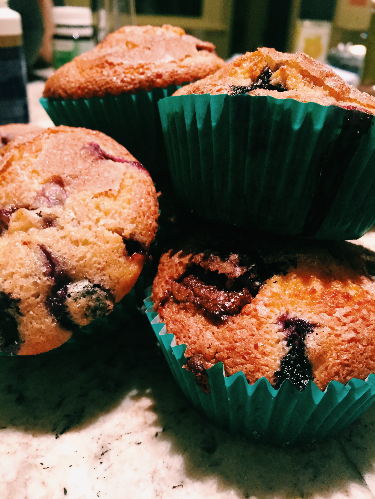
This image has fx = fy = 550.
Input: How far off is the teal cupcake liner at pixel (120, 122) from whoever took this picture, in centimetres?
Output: Looks like 21.7 cm.
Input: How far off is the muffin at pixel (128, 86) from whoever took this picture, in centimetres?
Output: Looks like 20.5 cm.
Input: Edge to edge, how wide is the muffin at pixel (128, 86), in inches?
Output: Looks like 2.7 in.
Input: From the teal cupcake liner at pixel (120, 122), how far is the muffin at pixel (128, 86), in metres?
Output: 0.016 m or so.
